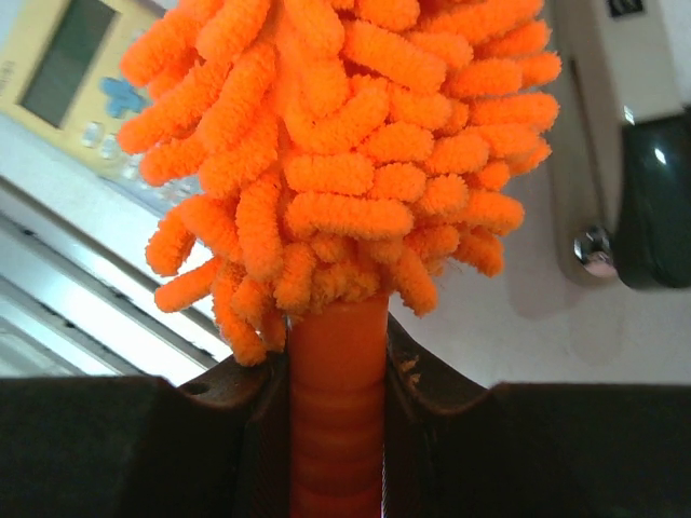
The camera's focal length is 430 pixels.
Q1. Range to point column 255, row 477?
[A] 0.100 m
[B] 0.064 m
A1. B

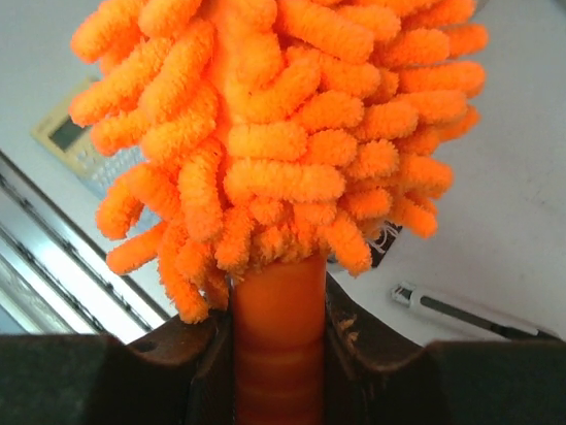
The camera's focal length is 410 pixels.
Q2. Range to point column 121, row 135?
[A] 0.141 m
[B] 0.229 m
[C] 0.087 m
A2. C

